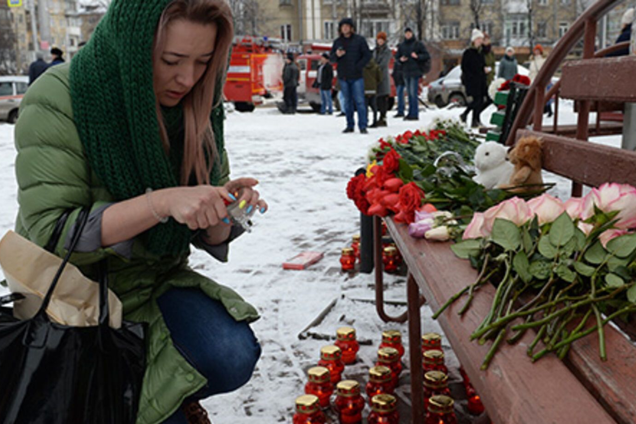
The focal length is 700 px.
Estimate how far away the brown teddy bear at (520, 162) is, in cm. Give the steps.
Edges: (523, 137), (523, 189)
Physical size ~ 22.0 cm
Apparent size = 189 - 137 = 52 px
Depth = focal length * physical size / apparent size = 700 * 22.0 / 52 = 296.2 cm
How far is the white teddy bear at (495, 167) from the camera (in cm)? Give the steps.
Edges: (493, 141), (493, 188)
Physical size ~ 20.1 cm
Apparent size = 188 - 141 = 47 px
Depth = focal length * physical size / apparent size = 700 * 20.1 / 47 = 299.4 cm
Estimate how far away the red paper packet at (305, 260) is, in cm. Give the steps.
Edges: (285, 270), (320, 252)
Physical size ~ 25.2 cm
Apparent size = sqrt((320 - 285)**2 + (270 - 252)**2) = 39 px
Depth = focal length * physical size / apparent size = 700 * 25.2 / 39 = 452.3 cm
